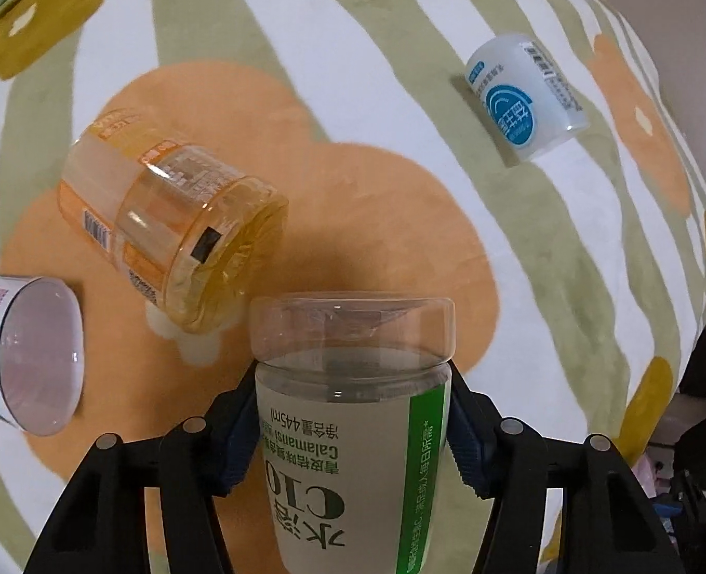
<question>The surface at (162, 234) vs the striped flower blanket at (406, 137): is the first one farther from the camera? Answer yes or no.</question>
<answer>No</answer>
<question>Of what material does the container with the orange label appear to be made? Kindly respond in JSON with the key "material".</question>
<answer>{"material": "transparent plastic"}</answer>
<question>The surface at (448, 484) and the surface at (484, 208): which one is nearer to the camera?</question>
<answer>The surface at (448, 484)</answer>
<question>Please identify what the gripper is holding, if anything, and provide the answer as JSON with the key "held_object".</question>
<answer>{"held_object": "clear bottle with a white and green label"}</answer>
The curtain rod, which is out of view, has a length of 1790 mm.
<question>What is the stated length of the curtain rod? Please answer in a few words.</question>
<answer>1790 mm</answer>
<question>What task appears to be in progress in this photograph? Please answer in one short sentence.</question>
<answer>The gripper appears to be picking up or placing containers on a patterned fabric surface.</answer>
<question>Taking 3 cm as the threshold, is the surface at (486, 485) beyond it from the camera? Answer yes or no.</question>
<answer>Yes</answer>
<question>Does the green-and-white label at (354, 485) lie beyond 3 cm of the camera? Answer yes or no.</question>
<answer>Yes</answer>
